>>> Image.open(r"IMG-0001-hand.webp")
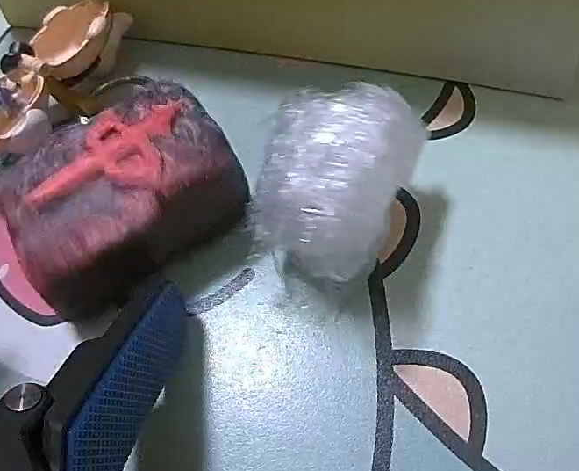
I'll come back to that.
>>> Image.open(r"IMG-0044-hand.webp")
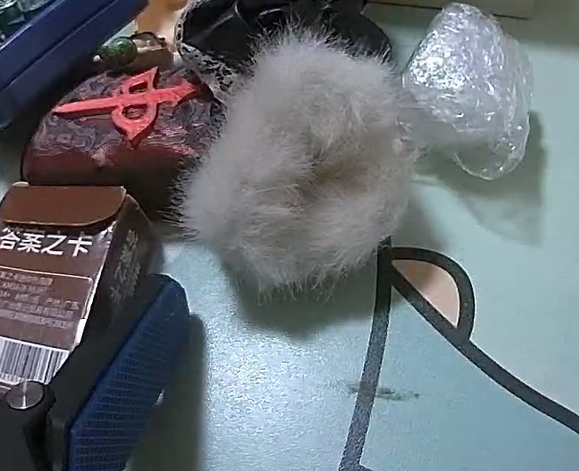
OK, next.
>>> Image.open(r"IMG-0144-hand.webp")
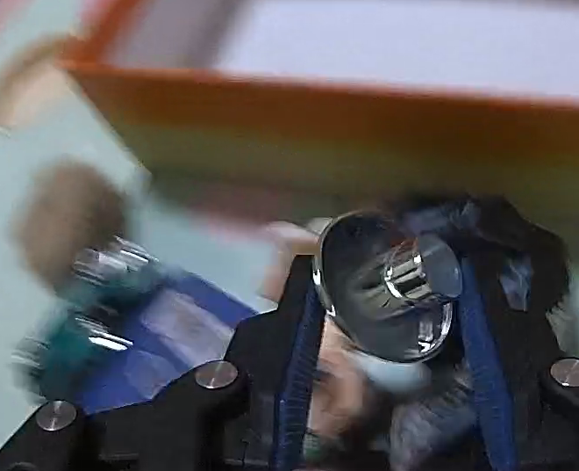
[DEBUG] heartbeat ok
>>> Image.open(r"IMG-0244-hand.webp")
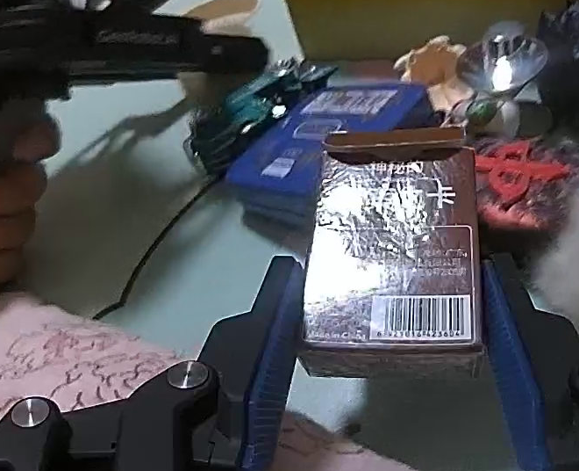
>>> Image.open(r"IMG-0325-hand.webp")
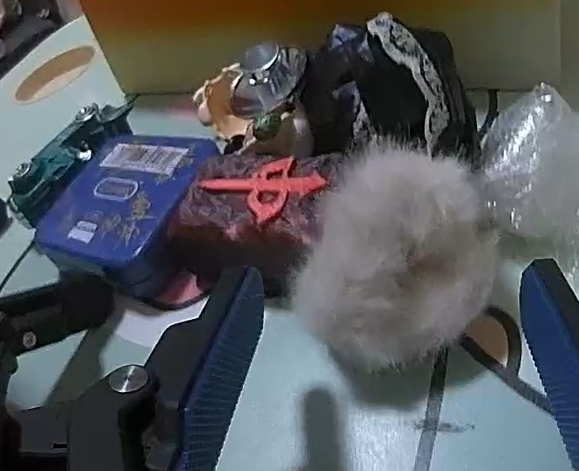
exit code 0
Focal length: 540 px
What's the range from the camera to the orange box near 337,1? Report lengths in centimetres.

Approx. 19.6 centimeters

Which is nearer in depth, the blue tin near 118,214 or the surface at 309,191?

The surface at 309,191

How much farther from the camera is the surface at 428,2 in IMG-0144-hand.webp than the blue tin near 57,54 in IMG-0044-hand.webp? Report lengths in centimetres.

9.2 centimeters

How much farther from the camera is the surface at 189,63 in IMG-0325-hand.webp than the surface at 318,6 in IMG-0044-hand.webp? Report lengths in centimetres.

11.8 centimeters

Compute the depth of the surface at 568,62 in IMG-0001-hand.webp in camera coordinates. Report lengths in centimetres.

Approx. 13.4 centimeters

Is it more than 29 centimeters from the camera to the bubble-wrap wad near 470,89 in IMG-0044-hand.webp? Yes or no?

No

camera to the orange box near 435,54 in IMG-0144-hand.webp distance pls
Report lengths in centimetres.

Approx. 21.7 centimeters

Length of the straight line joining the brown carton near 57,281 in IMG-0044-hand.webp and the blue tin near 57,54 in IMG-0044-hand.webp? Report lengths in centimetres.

Approx. 6.7 centimeters

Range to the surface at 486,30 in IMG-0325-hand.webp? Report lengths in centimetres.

Approx. 18.2 centimeters

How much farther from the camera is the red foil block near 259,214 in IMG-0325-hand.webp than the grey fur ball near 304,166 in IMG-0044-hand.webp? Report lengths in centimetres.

5.1 centimeters

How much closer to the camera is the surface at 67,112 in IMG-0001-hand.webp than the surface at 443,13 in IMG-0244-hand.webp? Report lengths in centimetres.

5.2 centimeters

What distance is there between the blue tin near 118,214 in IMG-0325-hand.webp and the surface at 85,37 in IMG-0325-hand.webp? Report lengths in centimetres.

Approx. 28.9 centimeters

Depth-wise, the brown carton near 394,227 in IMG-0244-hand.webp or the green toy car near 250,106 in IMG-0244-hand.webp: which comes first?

The brown carton

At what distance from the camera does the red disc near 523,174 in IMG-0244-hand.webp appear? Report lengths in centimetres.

Approx. 14.1 centimeters

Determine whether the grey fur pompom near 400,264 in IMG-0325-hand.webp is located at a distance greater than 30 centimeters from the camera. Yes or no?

No

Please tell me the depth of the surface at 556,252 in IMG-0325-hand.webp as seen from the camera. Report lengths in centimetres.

Approx. 14.0 centimeters

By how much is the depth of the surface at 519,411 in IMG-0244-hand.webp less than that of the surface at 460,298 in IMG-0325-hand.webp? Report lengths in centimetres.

4.6 centimeters

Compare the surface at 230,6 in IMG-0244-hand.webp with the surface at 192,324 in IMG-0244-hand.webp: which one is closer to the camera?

The surface at 192,324 in IMG-0244-hand.webp

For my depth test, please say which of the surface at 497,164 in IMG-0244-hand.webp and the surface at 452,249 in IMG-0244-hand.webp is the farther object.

The surface at 497,164 in IMG-0244-hand.webp

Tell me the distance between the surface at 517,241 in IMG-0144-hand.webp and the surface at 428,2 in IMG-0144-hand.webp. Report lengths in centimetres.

Approx. 15.3 centimeters

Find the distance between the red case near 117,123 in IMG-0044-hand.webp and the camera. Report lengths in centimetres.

Approx. 13.0 centimeters

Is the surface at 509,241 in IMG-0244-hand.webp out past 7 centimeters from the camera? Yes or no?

Yes

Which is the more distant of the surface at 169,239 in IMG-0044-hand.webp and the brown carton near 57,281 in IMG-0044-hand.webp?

The surface at 169,239 in IMG-0044-hand.webp

